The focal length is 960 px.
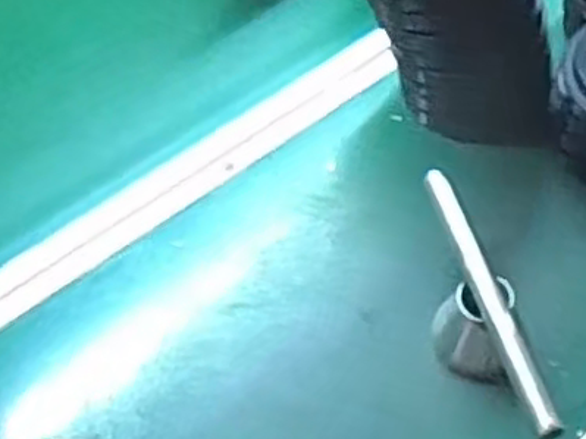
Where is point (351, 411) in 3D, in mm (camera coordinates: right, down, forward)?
(39, 128, 646)

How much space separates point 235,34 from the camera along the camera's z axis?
3.090 ft

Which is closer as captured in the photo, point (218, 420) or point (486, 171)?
point (218, 420)

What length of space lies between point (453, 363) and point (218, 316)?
0.169 metres

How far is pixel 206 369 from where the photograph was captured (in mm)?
670

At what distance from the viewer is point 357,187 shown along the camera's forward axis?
739 mm

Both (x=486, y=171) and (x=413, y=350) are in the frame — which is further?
(x=486, y=171)

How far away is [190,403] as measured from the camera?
2.146ft

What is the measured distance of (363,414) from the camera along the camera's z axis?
645 mm

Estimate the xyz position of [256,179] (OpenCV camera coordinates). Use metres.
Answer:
(-0.029, -0.031, 0.760)

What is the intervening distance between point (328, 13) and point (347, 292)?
35.7 centimetres

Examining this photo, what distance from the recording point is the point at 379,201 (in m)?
0.728

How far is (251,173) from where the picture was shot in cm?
76.4

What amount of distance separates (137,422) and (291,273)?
15.3cm

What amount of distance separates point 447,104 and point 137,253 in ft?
0.922

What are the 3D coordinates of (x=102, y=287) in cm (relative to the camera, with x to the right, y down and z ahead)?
(-14.0, 4.9, 71.4)

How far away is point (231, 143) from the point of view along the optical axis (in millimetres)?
781

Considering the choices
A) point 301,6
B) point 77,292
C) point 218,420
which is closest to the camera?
point 218,420

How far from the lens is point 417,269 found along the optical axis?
2.283 feet

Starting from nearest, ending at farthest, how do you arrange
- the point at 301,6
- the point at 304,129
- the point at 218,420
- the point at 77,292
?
the point at 218,420
the point at 77,292
the point at 304,129
the point at 301,6

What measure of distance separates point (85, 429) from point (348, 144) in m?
0.299

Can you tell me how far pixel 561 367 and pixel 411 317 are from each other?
108mm
